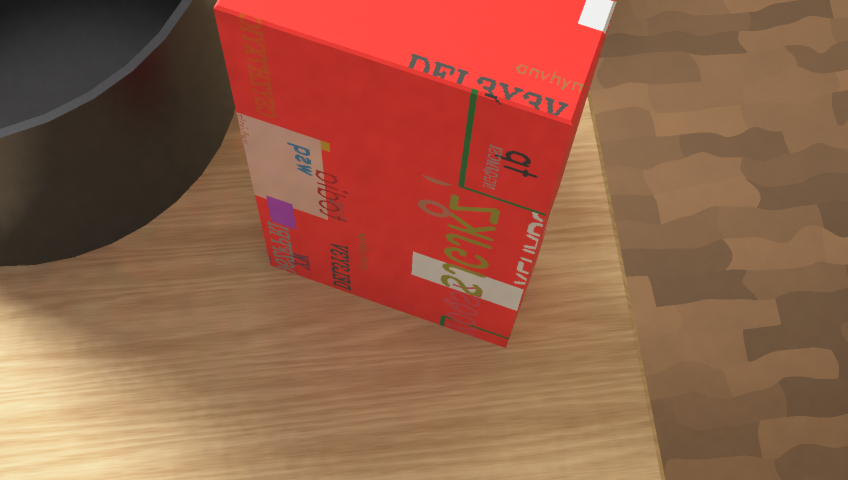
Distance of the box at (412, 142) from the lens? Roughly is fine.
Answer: Estimated at 312 mm.
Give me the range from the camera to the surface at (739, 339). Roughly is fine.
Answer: Its depth is about 1357 mm.
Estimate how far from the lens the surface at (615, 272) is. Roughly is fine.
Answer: Looks like 440 mm.
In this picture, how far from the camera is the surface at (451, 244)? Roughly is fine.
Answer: Roughly 361 mm.
